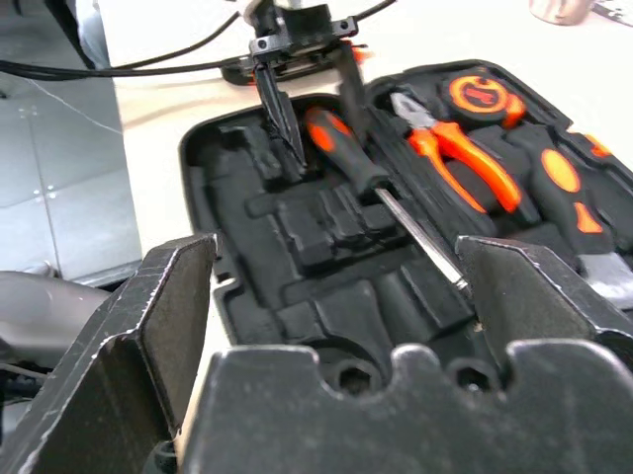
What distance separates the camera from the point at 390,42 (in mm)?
403

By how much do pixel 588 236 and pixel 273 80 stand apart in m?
0.234

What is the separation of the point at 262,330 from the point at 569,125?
10.77 inches

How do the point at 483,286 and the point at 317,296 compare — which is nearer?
the point at 483,286

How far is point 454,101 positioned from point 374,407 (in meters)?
0.314

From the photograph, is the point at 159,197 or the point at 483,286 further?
the point at 159,197

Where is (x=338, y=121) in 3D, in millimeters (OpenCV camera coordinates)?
(20, -85, 296)

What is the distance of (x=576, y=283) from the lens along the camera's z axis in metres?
0.067

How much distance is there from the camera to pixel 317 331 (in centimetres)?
21.1

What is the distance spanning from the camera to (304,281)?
0.241m

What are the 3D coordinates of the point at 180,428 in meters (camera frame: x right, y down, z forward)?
(-0.024, 0.035, 0.070)

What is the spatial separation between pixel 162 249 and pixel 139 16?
0.464 meters

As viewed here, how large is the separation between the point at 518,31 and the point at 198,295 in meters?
0.476

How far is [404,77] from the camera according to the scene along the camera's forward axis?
1.078 ft

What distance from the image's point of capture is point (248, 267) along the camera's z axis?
0.800 feet

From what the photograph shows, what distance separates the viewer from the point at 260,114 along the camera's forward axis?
299mm

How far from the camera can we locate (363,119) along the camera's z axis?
28.9 centimetres

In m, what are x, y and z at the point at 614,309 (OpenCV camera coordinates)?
(0.048, 0.012, 0.061)

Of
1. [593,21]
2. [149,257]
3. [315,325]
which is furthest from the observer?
[593,21]

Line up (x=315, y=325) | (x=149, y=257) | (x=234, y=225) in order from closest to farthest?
(x=149, y=257), (x=315, y=325), (x=234, y=225)

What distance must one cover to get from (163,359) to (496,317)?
6.8cm

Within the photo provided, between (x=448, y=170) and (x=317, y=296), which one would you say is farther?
(x=448, y=170)

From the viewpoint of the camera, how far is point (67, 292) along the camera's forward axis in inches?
14.60
